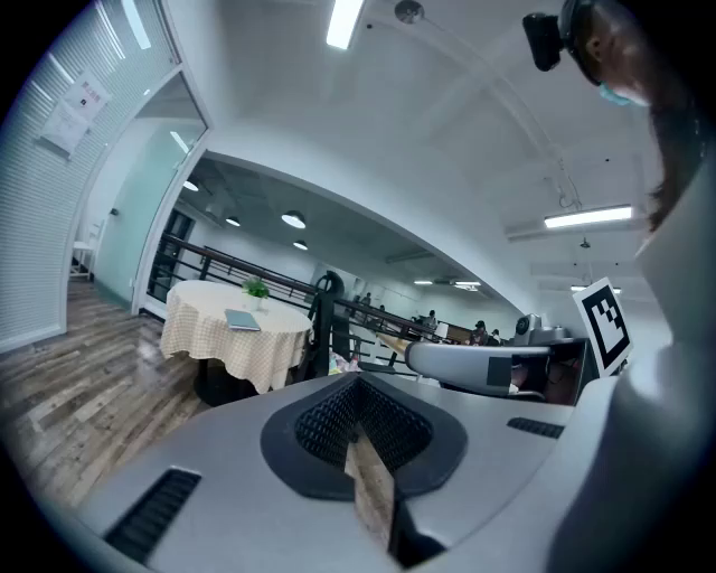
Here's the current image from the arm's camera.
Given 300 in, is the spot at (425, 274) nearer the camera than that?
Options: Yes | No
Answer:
Yes
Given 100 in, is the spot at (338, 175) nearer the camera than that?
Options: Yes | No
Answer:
Yes
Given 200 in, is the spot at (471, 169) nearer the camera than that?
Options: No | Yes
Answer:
Yes
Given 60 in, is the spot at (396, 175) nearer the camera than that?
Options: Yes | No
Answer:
No
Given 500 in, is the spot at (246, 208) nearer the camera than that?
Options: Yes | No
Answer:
Yes
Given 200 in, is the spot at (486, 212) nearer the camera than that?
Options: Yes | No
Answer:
Yes
